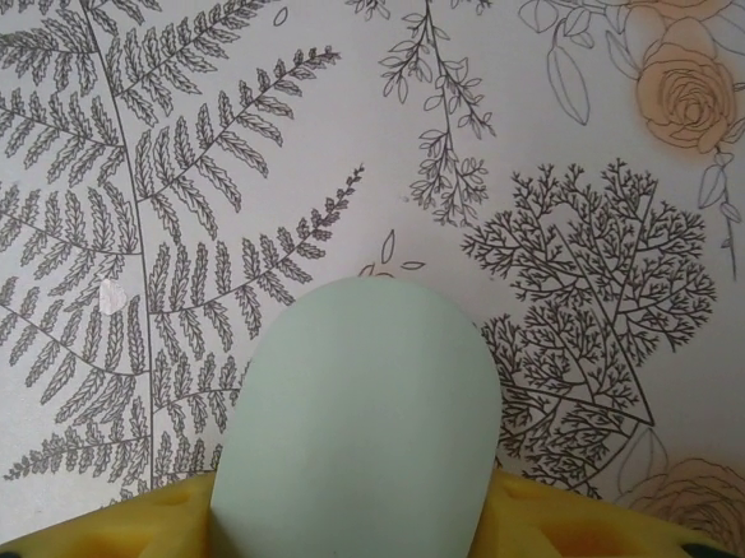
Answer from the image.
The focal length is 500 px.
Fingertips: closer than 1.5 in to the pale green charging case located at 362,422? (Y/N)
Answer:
Y
